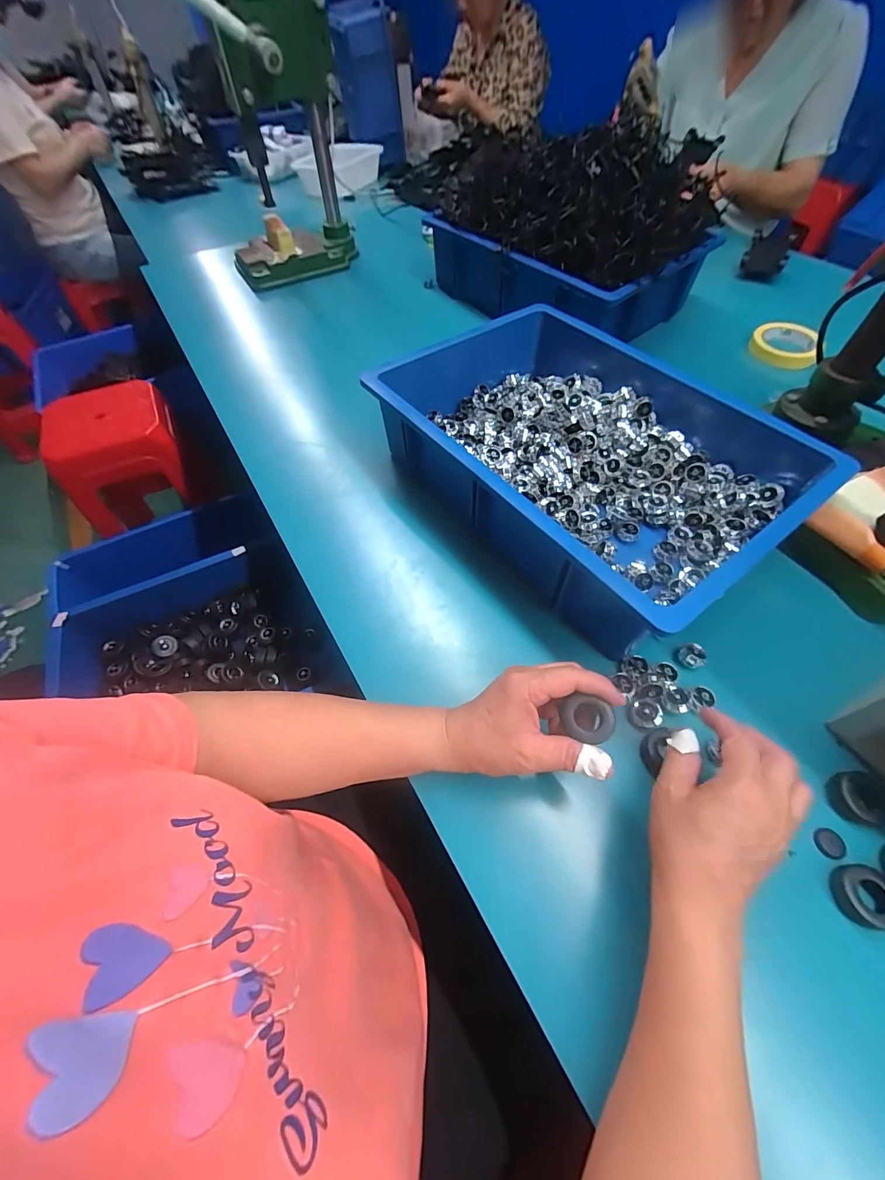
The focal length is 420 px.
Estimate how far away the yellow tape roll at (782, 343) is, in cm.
71.6
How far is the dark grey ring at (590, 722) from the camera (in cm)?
31.1
